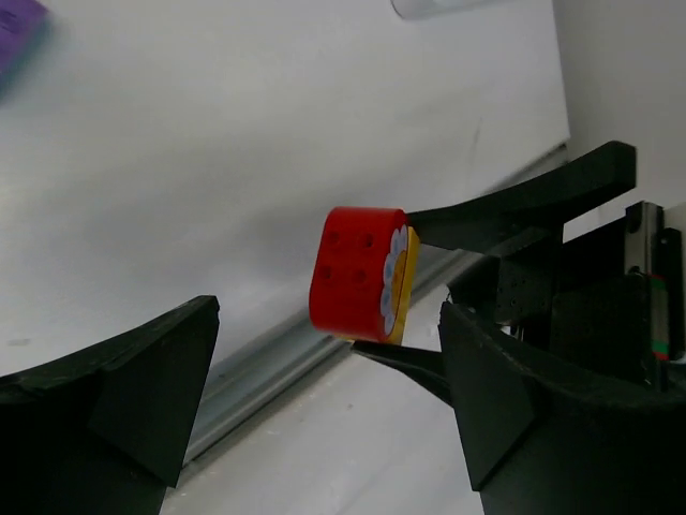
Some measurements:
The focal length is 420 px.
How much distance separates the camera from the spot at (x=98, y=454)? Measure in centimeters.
7.9
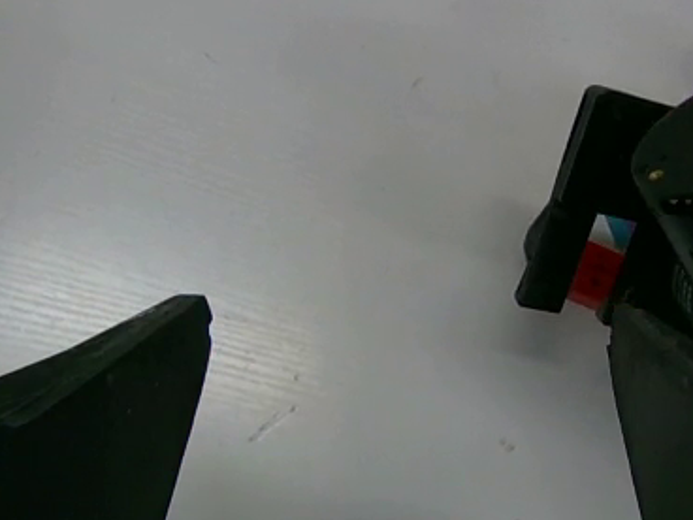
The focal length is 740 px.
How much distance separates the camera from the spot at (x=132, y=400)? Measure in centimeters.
12.0
